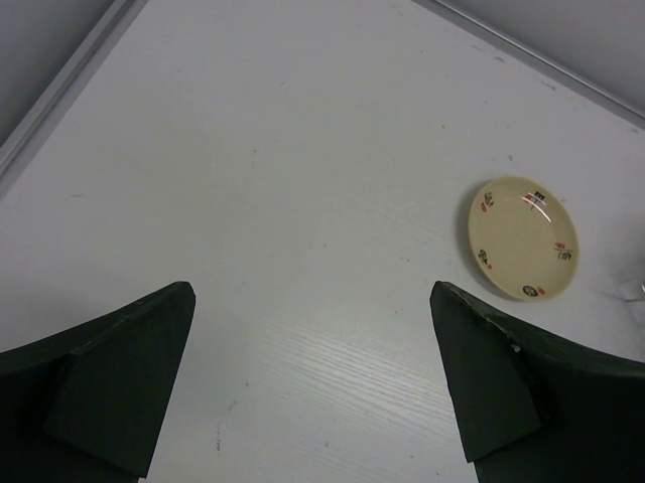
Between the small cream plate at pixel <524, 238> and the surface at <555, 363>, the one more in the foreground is the surface at <555, 363>.
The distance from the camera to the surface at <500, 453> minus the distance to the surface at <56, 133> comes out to -10.7 inches.
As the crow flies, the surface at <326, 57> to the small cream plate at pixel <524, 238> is 12.5 inches.
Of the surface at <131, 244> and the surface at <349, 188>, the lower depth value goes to the surface at <131, 244>.
